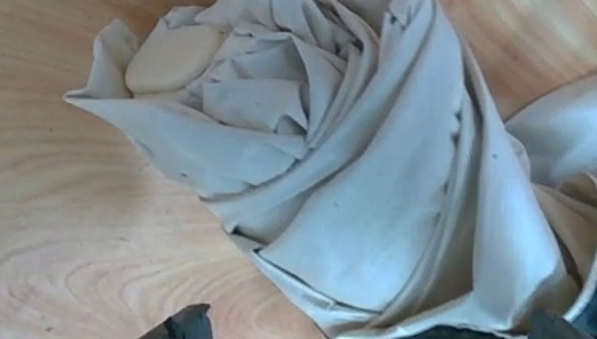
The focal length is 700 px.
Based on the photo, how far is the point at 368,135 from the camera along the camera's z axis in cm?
13.3

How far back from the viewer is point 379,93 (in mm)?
131

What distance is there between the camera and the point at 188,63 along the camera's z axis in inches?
5.27

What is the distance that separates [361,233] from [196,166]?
3.5 cm

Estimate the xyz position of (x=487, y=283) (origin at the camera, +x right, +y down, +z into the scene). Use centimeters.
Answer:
(4.0, 2.4, 14.2)

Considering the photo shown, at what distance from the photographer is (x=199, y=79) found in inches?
5.17

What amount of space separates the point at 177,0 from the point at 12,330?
88 millimetres

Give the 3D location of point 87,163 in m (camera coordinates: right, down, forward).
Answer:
(-0.046, -0.001, 0.159)

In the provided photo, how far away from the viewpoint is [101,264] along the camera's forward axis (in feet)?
0.56

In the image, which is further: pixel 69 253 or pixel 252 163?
pixel 69 253

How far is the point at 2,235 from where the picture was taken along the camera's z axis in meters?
0.16

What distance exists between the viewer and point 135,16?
0.15 m

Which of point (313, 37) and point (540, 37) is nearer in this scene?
point (313, 37)

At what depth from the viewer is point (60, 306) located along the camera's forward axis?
0.567ft

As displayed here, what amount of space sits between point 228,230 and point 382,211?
3.1 centimetres

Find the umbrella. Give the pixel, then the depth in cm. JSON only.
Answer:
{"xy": [357, 151], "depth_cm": 13.3}

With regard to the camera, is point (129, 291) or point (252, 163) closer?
point (252, 163)
